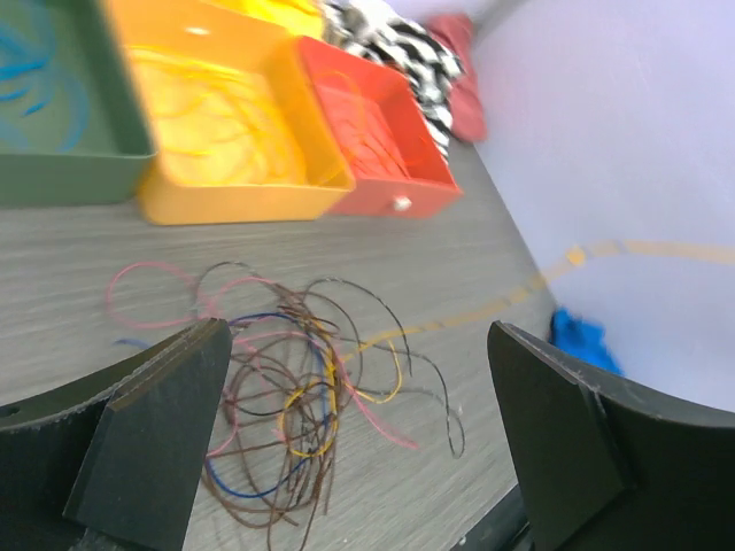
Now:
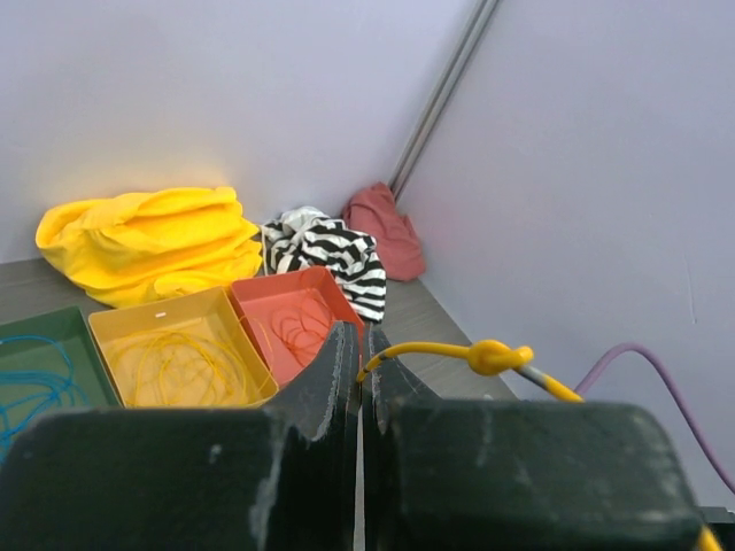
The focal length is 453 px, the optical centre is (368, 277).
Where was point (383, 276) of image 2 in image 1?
[448, 122]
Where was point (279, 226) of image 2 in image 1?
[345, 13]
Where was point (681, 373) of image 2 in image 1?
out of view
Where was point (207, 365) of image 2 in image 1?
[245, 131]
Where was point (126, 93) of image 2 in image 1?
out of view
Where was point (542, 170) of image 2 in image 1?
[693, 41]
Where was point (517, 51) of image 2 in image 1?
out of view
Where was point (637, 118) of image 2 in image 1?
out of view
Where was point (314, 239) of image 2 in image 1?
[394, 38]
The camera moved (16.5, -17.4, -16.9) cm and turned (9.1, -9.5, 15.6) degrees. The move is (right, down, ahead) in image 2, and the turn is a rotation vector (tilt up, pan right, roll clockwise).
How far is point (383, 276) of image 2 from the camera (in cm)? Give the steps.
Match in image 1: (448, 122)
Lens distortion: small
With the camera's turn undone = (448, 122) rotated by (-9.1, 9.5, -15.6) degrees = (487, 169)
Shift in y = 169 - 276 = -107 px
Pixels from centre = 169 - 277 = -108 px
Depth = (focal length · move down - pixels from centre · move ahead) / shift = (453 · (-17.4) - (-108) · (-16.9)) / (-107) = (-7882.2 - 1825.2) / (-107) = -9707.4 / (-107) = 90.7 cm
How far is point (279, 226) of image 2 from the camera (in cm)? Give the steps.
Match in image 1: (345, 13)
Lens distortion: small
With the camera's turn undone = (345, 13) rotated by (-9.1, 9.5, -15.6) degrees = (363, 107)
Shift in y = 107 - 226 = -119 px
Pixels from centre = 107 - 277 = -170 px
Depth = (focal length · move down - pixels from centre · move ahead) / shift = (453 · (-17.4) - (-170) · (-16.9)) / (-119) = (-7882.2 - 2873) / (-119) = -10755.2 / (-119) = 90.4 cm
